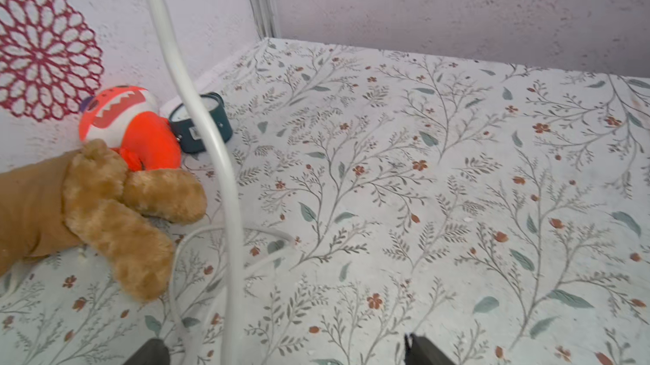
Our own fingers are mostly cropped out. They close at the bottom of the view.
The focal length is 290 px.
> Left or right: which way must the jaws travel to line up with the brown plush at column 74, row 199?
left
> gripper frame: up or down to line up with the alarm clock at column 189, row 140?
down
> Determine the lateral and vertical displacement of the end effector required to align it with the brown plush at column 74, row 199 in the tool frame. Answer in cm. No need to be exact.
left 23 centimetres, then down 6 centimetres
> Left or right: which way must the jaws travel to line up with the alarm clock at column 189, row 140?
left
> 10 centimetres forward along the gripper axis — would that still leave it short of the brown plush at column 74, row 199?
yes
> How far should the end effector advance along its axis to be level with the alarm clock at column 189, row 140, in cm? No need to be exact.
roughly 37 centimetres
